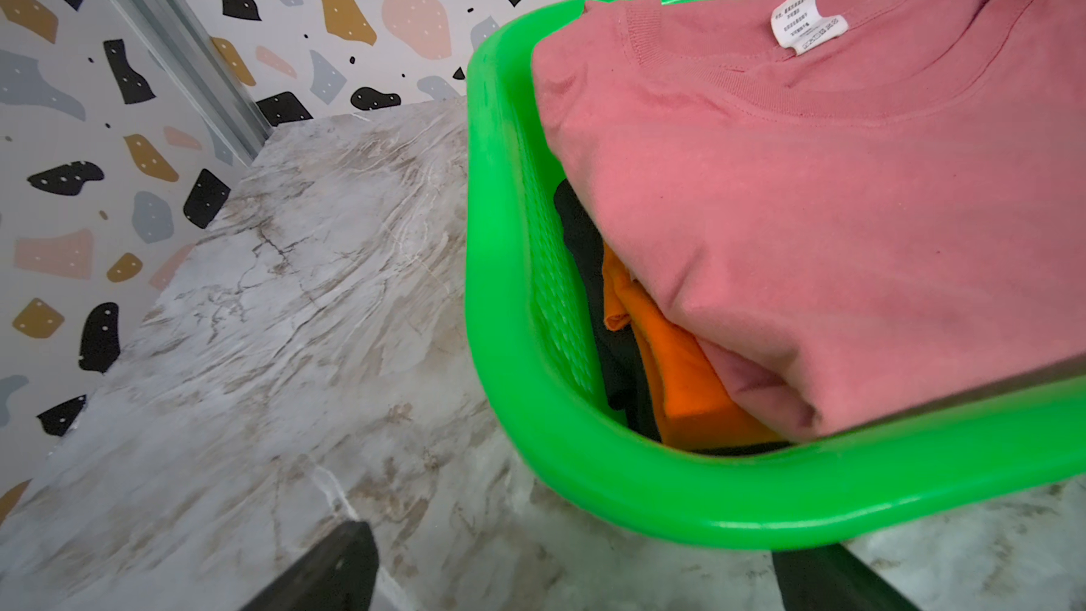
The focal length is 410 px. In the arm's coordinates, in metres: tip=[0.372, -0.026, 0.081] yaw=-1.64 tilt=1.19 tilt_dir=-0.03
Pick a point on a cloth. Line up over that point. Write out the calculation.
Cloth: pixel (699, 415)
Going straight down, the gripper lands at: (596, 587)
Offset right in the image ≈ 0.034 m
Offset up in the image ≈ 0.029 m
Image right, in the arm's axes = (cos(yaw), sin(yaw)) = (cos(-1.64), sin(-1.64)) = (-0.069, -0.998)
Image up, in the arm's axes = (-sin(yaw), cos(yaw)) = (0.998, -0.069)
Move = offset right × image right + offset up × image up = 0.034 × (-0.069, -0.998) + 0.029 × (0.998, -0.069) = (0.027, -0.036) m
Goal = tip + move = (0.372, -0.026) + (0.027, -0.036) = (0.399, -0.062) m
Distance to move = √(0.027² + (-0.036)²) = 0.045 m
Lined up before the move (within 0.02 m)? 0.045 ≥ 0.02, so no
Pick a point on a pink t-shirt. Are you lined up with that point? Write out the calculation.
Pink t-shirt: pixel (885, 207)
Going straight down, the gripper lands at: (596, 587)
Offset right in the image ≈ 0.109 m
Offset up in the image ≈ 0.091 m
Image right, in the arm's axes = (cos(yaw), sin(yaw)) = (cos(-1.64), sin(-1.64)) = (-0.069, -0.998)
Image up, in the arm's axes = (-sin(yaw), cos(yaw)) = (0.998, -0.069)
Move = offset right × image right + offset up × image up = 0.109 × (-0.069, -0.998) + 0.091 × (0.998, -0.069) = (0.083, -0.115) m
Goal = tip + move = (0.372, -0.026) + (0.083, -0.115) = (0.455, -0.141) m
Distance to move = √(0.083² + (-0.115)²) = 0.142 m
Lined up (within 0.02 m)? 0.142 ≥ 0.02, so no
